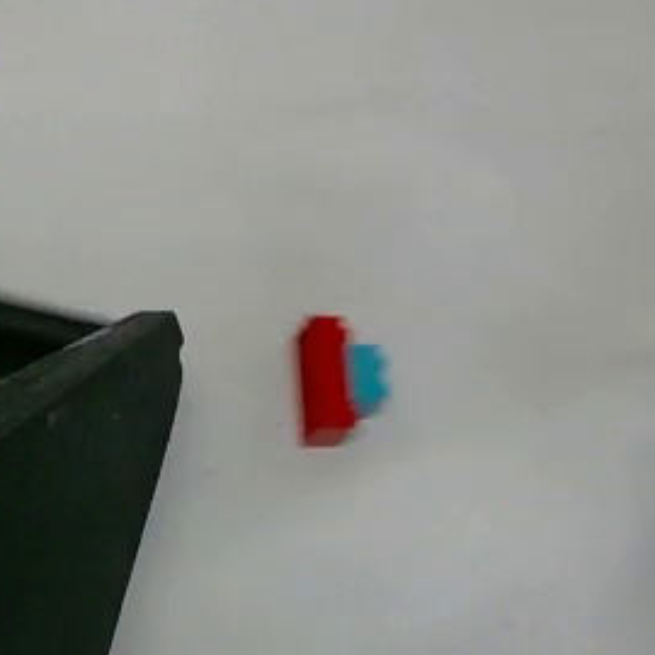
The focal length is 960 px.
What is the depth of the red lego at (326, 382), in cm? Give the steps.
Physical size ≈ 6.7 cm
Edges: (322, 316), (330, 444)
Size in the image = √((330 − 322)² + (444 − 316)²) = 128 px
Depth = focal length × physical size / size in the image = 960 × 6.7 / 128 = 50.2 cm
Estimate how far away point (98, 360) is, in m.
0.121
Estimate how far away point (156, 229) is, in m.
0.529
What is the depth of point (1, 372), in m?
0.442
